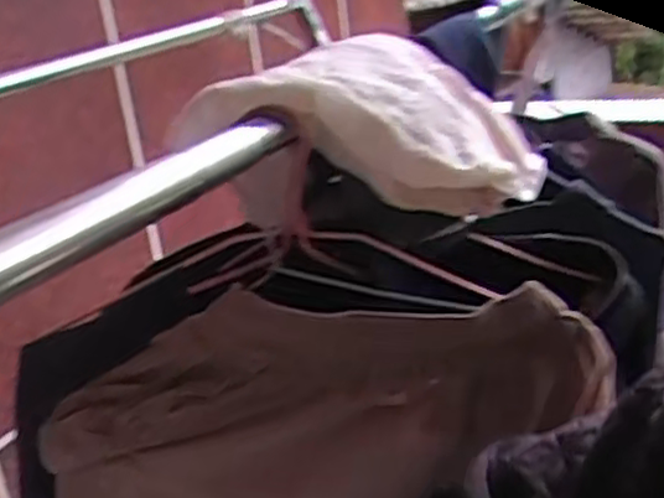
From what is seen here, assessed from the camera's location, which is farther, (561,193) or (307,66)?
(561,193)

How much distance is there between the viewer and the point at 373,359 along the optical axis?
0.504m

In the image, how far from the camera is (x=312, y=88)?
0.504m

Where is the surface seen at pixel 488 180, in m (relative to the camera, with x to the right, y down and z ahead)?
(0.101, -0.045, 0.537)

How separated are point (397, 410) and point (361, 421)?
0.079ft

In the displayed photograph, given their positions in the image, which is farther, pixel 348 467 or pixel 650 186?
pixel 650 186

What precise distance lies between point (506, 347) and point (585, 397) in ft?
0.185

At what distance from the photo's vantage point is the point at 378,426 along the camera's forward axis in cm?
52.7

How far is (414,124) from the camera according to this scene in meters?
0.532

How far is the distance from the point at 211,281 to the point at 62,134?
2.347ft

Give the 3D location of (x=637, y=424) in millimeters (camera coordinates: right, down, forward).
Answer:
(122, 70, 333)

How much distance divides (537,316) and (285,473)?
7.34 inches

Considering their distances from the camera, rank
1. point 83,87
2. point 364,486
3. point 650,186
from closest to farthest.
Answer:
point 364,486
point 650,186
point 83,87

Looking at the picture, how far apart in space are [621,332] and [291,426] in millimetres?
250

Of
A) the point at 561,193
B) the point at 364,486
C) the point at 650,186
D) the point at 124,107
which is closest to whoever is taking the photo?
the point at 364,486

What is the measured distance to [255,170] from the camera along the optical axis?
49.5cm

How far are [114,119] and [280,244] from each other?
0.813 meters

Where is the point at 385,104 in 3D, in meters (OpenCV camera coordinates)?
(0.034, -0.092, 0.527)

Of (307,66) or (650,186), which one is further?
(650,186)

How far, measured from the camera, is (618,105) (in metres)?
1.602

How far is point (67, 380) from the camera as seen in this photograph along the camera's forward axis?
1.939ft

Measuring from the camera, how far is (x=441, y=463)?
523 mm

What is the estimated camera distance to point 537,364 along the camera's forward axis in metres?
0.503
